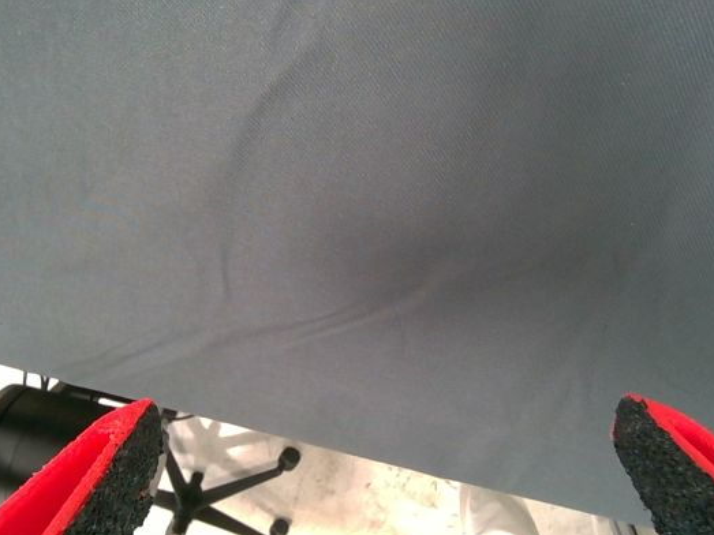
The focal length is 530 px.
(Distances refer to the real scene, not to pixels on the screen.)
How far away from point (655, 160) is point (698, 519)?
13.8 centimetres

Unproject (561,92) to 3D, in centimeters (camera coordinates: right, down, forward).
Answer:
(6.5, -5.6, 17.3)

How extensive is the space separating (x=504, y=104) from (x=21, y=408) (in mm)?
561

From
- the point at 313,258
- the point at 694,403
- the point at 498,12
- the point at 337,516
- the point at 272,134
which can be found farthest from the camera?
the point at 337,516

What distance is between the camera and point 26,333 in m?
0.235

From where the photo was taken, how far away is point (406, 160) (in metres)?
0.187

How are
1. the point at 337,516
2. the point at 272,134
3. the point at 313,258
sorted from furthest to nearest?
the point at 337,516 > the point at 313,258 > the point at 272,134

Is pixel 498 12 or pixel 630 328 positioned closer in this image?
pixel 498 12

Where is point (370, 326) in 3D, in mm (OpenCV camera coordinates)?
(6, 26, 225)

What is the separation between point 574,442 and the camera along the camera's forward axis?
252 millimetres

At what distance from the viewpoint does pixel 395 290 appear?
215 millimetres

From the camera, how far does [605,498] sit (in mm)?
271

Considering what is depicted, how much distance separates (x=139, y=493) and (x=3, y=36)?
163mm

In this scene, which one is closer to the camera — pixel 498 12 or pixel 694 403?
pixel 498 12

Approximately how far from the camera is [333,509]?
185.1 cm

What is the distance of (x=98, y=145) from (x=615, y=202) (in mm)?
186

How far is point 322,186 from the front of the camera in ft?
0.635

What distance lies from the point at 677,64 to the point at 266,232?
5.80 inches

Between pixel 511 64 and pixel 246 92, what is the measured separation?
0.086m

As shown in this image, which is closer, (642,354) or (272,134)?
(272,134)

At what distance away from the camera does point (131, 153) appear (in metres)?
0.189

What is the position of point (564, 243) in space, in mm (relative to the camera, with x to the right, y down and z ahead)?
(77, -9, 200)

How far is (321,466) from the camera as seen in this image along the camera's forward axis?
1728mm
